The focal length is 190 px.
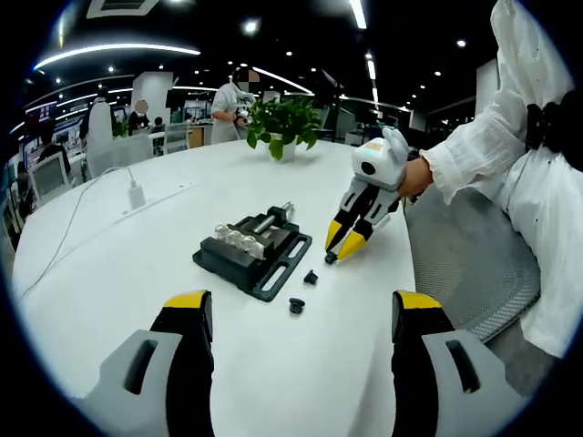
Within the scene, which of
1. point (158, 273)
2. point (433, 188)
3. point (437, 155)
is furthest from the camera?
point (433, 188)

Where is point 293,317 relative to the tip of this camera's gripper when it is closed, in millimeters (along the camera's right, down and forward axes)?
(-8, 61, 80)

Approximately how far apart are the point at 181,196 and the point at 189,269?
0.940 ft

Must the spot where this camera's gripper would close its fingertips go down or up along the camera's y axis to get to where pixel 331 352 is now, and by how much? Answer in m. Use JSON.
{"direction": "down", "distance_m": 0.085}

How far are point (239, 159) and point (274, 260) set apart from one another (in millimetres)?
691

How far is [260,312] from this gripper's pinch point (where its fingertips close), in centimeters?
10.8

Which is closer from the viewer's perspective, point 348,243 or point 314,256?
point 348,243

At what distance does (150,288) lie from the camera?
18.6 centimetres

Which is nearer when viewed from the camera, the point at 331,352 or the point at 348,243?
the point at 331,352

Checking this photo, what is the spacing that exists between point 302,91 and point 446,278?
6.20 m

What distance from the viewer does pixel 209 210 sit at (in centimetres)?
39.0

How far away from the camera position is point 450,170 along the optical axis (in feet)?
0.78

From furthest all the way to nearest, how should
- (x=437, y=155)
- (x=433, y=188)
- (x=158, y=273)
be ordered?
(x=433, y=188), (x=437, y=155), (x=158, y=273)

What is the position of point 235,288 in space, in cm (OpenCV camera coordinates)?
(-7.9, 9.6, 22.3)

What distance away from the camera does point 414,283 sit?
0.25 metres

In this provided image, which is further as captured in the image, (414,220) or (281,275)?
(414,220)

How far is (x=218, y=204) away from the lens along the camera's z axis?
16.54 inches

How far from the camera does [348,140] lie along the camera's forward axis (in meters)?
4.06

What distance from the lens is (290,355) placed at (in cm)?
15.1

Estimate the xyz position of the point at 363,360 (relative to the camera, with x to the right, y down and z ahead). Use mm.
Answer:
(67, 153, 146)

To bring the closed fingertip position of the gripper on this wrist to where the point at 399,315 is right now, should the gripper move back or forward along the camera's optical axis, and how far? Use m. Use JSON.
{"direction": "back", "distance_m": 0.036}

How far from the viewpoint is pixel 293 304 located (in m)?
0.20

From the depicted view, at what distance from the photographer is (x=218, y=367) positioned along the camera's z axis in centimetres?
12.6

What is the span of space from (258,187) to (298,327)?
1.391 feet

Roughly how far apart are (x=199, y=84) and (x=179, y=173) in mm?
6057

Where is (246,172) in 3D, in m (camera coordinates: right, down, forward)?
(-0.185, -0.145, 0.666)

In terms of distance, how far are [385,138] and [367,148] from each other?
0.03 meters
